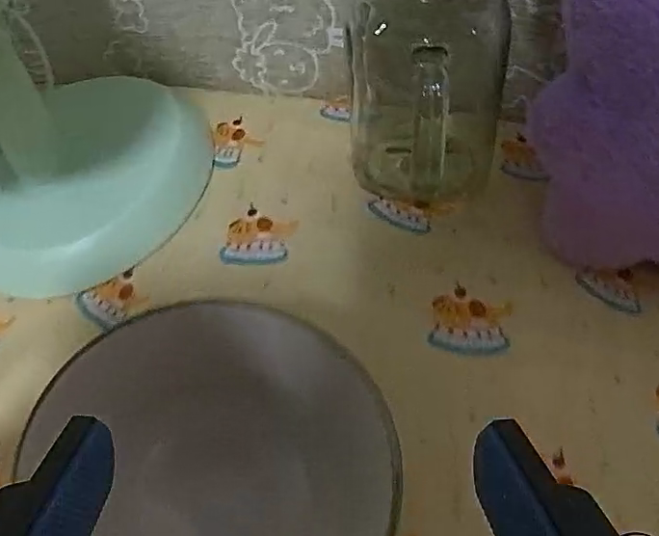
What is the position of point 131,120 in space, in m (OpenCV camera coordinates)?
(-0.119, -0.090, 0.337)

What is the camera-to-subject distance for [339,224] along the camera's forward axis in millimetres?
307

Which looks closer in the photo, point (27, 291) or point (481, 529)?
point (481, 529)

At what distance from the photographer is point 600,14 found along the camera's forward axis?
214 millimetres

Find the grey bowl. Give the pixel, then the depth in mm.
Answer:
(216, 481), 206 mm

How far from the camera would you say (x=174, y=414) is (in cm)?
21.0

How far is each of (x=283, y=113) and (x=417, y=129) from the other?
12.5cm

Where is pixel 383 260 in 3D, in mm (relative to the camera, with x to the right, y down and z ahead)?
(27, -4, 293)

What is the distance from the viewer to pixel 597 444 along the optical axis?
231mm

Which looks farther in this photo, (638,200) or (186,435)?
(638,200)

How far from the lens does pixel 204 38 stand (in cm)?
35.7

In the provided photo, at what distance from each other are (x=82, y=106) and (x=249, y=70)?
0.112 m

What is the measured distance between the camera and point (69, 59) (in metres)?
0.388

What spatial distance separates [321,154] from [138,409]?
7.39 inches

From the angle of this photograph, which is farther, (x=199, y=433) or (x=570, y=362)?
(x=570, y=362)

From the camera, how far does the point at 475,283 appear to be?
0.924 feet

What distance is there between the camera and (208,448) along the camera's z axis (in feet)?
0.697

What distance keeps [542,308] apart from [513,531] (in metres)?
0.193
